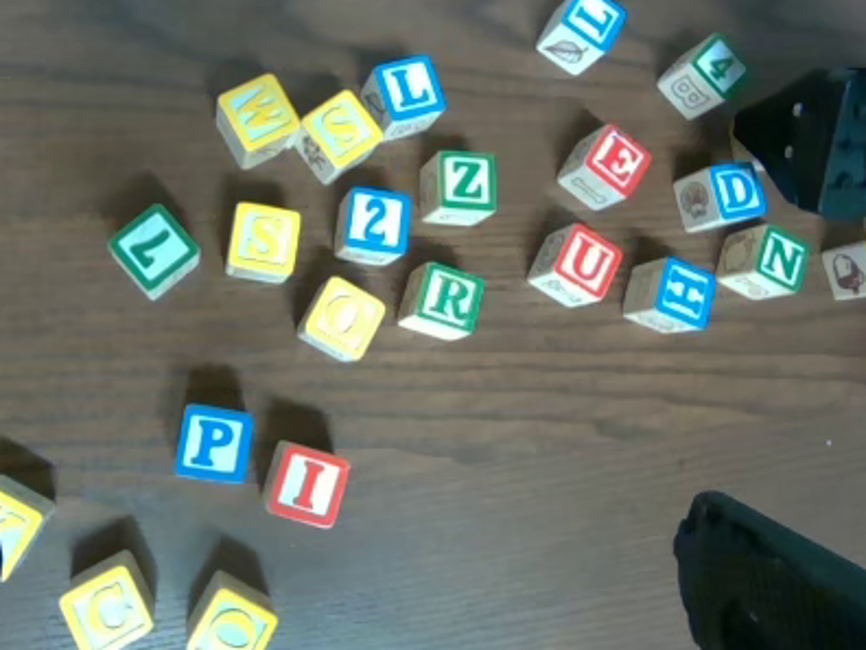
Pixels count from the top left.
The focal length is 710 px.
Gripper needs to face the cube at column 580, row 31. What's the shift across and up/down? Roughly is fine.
Right by 13cm and up by 3cm.
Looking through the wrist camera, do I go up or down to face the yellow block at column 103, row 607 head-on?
Down.
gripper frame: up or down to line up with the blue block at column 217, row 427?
Down.
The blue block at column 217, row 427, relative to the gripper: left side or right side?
Left.
